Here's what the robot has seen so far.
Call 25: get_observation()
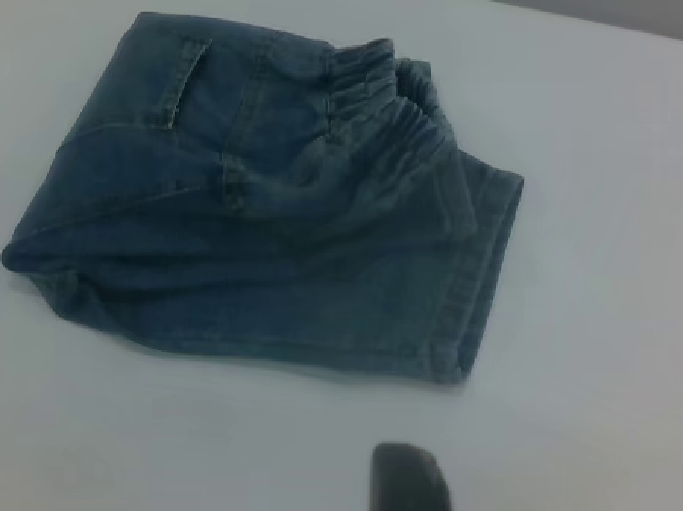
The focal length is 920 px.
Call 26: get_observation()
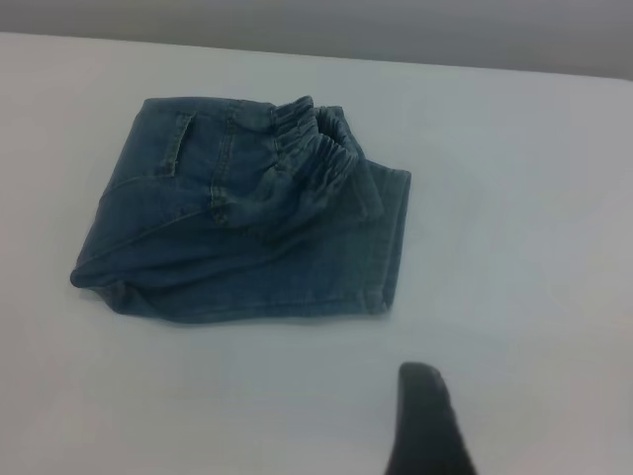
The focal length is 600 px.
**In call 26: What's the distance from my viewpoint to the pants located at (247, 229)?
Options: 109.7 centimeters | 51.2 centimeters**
51.2 centimeters

